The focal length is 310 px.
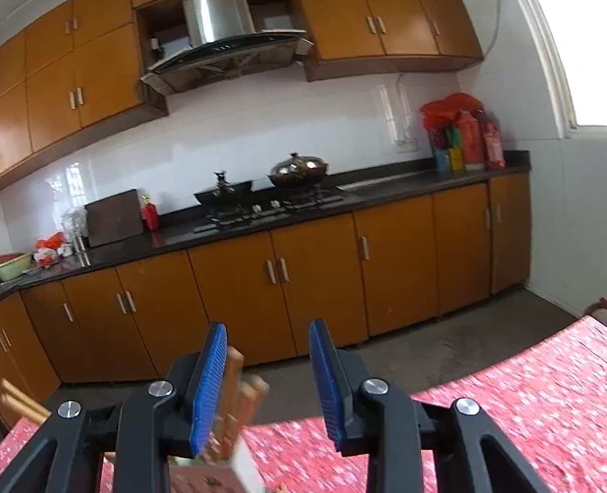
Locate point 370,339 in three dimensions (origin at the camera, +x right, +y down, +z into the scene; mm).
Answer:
(377, 506, 1626)

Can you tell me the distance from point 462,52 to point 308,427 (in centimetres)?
205.3

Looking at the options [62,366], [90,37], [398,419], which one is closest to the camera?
[398,419]

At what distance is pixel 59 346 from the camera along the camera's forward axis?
4.421 ft

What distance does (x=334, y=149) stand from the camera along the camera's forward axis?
6.123 feet

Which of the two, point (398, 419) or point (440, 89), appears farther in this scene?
point (440, 89)

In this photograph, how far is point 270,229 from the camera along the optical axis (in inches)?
53.11

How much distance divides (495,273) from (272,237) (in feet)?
4.269

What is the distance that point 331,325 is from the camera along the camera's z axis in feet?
4.938

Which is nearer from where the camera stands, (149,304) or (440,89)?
(149,304)

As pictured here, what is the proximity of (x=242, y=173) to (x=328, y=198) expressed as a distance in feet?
1.967

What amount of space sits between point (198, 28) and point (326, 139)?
101.8cm

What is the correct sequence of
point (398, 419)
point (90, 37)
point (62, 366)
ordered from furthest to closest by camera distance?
point (62, 366) → point (90, 37) → point (398, 419)

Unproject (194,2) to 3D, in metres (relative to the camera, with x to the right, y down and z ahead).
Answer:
(-0.555, -1.370, 1.256)

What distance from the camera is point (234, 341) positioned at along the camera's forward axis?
4.789ft

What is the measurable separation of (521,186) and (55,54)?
2862mm

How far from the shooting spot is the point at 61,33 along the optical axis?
3.604 feet

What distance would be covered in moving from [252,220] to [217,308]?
446 mm

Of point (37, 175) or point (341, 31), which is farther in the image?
point (37, 175)

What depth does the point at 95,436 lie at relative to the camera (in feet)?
0.187

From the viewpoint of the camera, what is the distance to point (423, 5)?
135.8cm

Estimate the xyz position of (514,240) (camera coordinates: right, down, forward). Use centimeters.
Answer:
(126.2, -3.8, 153.5)

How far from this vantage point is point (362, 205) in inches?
54.21
